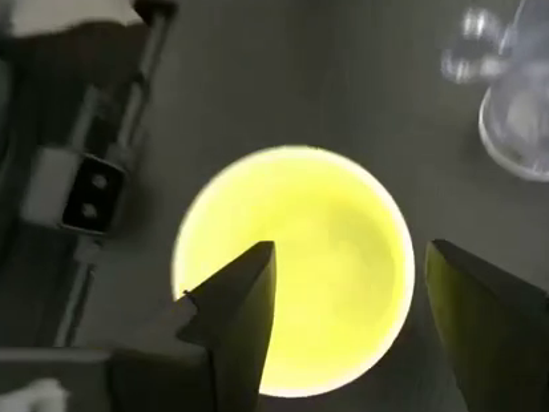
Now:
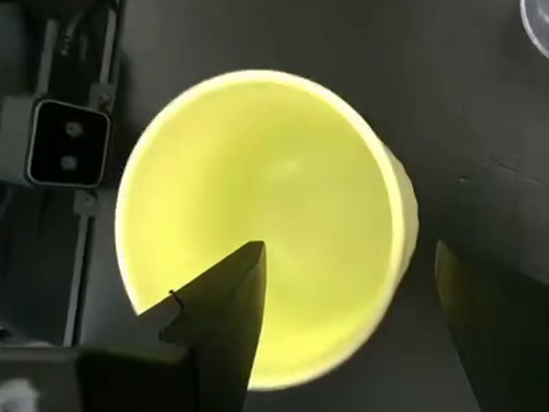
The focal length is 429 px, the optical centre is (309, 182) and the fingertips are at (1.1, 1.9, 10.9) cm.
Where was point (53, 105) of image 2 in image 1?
[89, 159]
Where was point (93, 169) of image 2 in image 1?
[107, 219]
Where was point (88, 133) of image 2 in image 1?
[109, 187]
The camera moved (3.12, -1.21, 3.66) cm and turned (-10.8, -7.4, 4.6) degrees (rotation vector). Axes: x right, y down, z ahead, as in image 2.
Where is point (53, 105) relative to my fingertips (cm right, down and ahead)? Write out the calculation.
In image 1: (89, 159)
Lens distortion: small
Corrected for the turn = (89, 159) rotated by (10.8, 7.4, -4.6) degrees = (147, 95)
Parallax in x = 147 − 53 = 94 px
Pixels from centre = 147 − 309 = -162 px
Depth = (focal length × move right − pixels from centre × move ahead) / parallax = (429 × 3.12 − (-162) × 3.66) / 94 = (1338.48 − (-592.92)) / 94 = 1931.4 / 94 = 20.5 cm
Right of the camera ≈ -12.4 cm
Down from the camera ≈ -3.7 cm
Offset = (right, down, depth) − fingertips = (-12.4, -3.7, 20.5) − (1.1, 1.9, 10.9) = (-13.5, -5.6, 9.6) cm
Between the fingers? no
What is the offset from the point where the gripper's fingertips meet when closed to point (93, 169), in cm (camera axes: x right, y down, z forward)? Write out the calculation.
In image 1: (107, 219)
Lens distortion: small
Corrected for the turn = (107, 219) rotated by (10.8, 7.4, -4.6) degrees = (172, 151)
Parallax in x = 172 − 93 = 79 px
Pixels from centre = 172 − 309 = -137 px
Depth = (focal length × move right − pixels from centre × move ahead) / parallax = (429 × 3.12 − (-137) × 3.66) / 79 = (1338.48 − (-501.42)) / 79 = 1839.9 / 79 = 23.3 cm
Right of the camera = (x − centre x) × depth / focal length = (93 − 309) × 23.3 / 429 = -11.7 cm
Down from the camera = (y − centre y) × depth / focal length = (169 − 182) × 23.3 / 429 = -0.7 cm
Offset = (right, down, depth) − fingertips = (-11.7, -0.7, 23.3) − (1.1, 1.9, 10.9) = (-12.8, -2.6, 12.4) cm
Between the fingers? no
